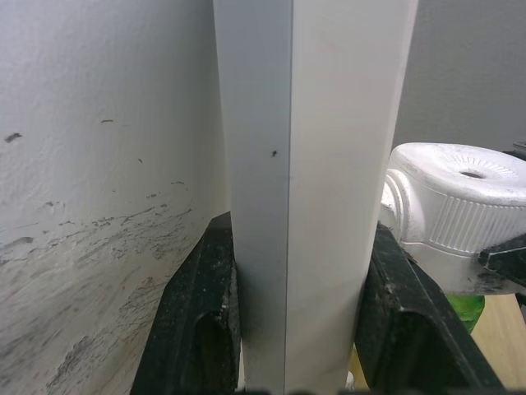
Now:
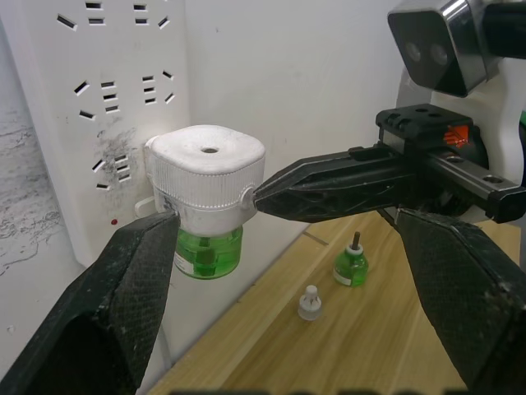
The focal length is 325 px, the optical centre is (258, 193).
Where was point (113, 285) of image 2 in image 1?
on the gripper
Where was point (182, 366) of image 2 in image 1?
out of view
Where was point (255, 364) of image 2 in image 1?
out of view
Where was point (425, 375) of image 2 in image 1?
out of view
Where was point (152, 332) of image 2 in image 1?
on the gripper
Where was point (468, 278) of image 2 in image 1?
on the gripper
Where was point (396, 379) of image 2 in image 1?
out of view
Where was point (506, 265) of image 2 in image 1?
on the gripper
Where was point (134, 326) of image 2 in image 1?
on the gripper
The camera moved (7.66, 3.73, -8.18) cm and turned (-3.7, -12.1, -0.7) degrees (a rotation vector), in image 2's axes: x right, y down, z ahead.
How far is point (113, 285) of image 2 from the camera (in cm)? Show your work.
Match in image 1: it moves with the camera, so can't triangulate
Depth ~ 6.2 cm
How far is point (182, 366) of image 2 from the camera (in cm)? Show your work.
Match in image 1: out of view, so can't triangulate
Depth ~ 33.4 cm
